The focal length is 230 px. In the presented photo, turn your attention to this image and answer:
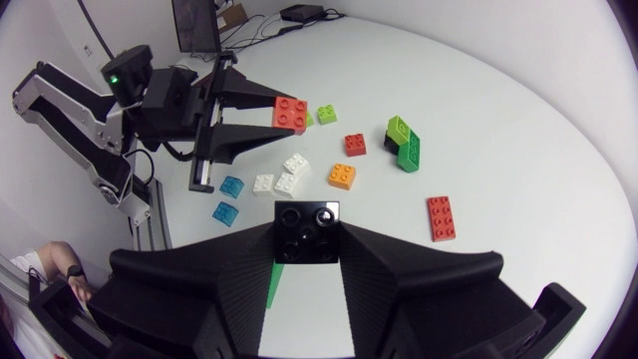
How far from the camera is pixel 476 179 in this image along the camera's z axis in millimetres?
286

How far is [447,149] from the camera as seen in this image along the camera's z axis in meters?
0.331

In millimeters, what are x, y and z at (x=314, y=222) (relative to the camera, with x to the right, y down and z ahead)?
(2, 26, 108)

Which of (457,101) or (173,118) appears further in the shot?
(457,101)

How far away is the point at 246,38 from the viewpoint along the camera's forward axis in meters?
0.959

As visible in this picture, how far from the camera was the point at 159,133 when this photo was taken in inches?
8.42

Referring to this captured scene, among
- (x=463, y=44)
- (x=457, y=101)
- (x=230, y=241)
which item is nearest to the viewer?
(x=230, y=241)

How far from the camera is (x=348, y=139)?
36.9 centimetres

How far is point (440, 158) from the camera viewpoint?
0.325 metres

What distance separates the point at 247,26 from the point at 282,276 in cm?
135.4

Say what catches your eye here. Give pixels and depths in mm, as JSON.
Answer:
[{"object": "flat red brick", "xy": [442, 216], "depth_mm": 263}, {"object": "black brick", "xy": [306, 231], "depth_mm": 108}]

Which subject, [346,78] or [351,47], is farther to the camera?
[351,47]

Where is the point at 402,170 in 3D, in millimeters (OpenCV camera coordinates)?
(143, 3, 333)

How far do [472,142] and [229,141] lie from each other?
380 millimetres

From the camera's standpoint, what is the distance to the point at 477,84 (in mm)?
401

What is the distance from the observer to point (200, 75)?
82.5 cm

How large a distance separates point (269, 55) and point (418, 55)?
495 mm

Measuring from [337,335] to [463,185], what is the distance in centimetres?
27.4
